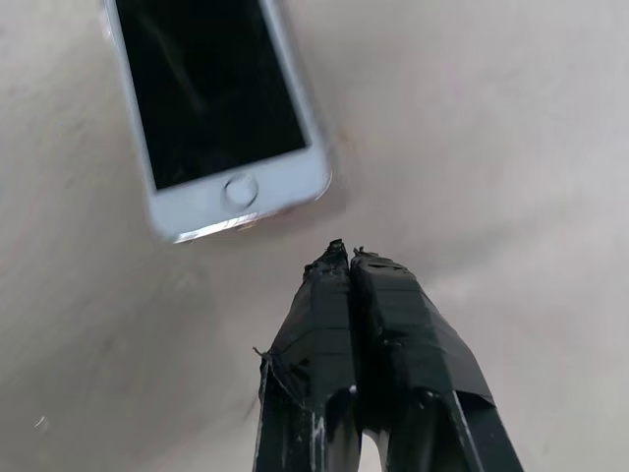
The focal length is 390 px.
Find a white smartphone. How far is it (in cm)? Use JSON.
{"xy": [232, 147], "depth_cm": 11.9}
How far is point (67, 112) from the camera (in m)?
0.13
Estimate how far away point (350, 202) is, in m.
0.13
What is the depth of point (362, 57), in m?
0.14
